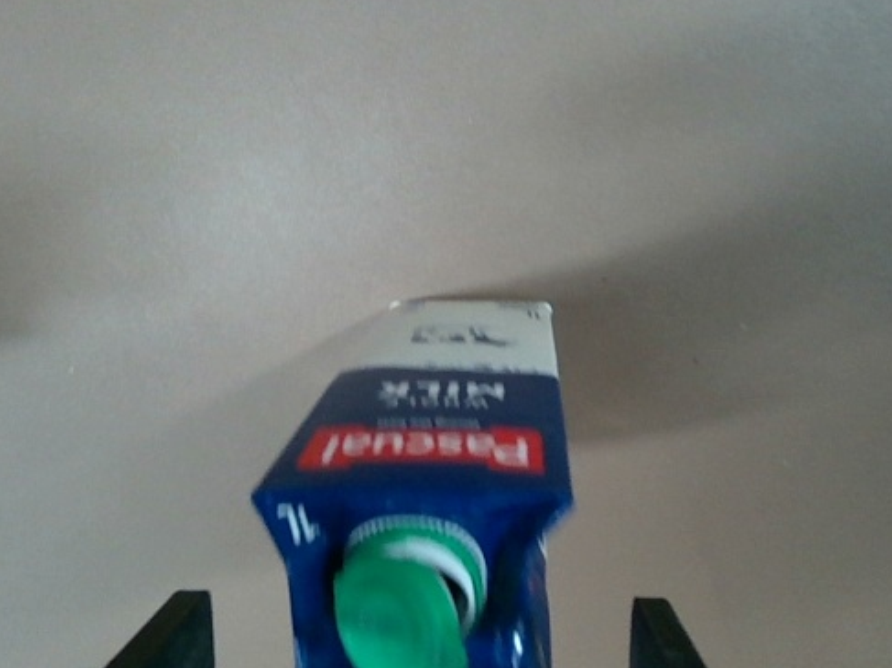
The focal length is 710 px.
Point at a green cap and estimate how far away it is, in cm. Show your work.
Location: (402, 621)
Edges: (334, 589), (471, 624)
Apparent span = √((471 - 334)² + (624 - 589)²) = 141 px
Actual span ≈ 2.8 cm
Distance from the camera = focal length × actual span / apparent span = 710 × 2.8 / 141 = 14.1 cm
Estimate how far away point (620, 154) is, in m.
0.305
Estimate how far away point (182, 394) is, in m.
0.350
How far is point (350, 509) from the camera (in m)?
0.149
